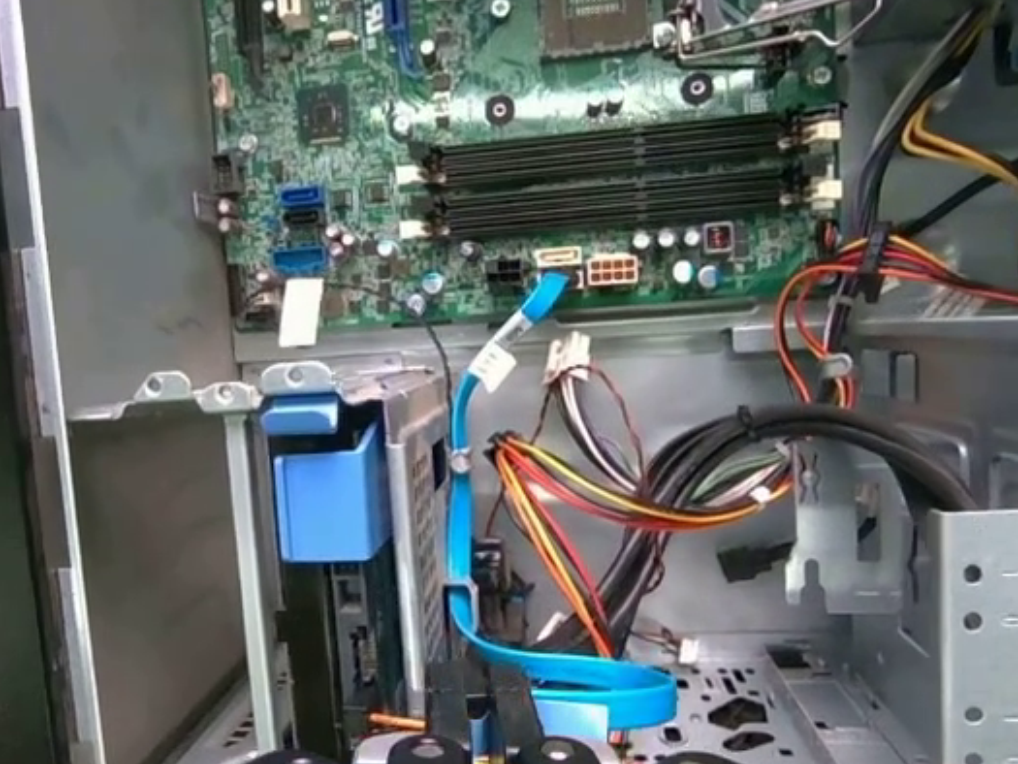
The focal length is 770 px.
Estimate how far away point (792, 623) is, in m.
0.320
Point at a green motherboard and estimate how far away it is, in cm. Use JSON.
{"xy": [456, 111], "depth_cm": 30.5}
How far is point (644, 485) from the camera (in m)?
0.276
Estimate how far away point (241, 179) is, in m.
0.318
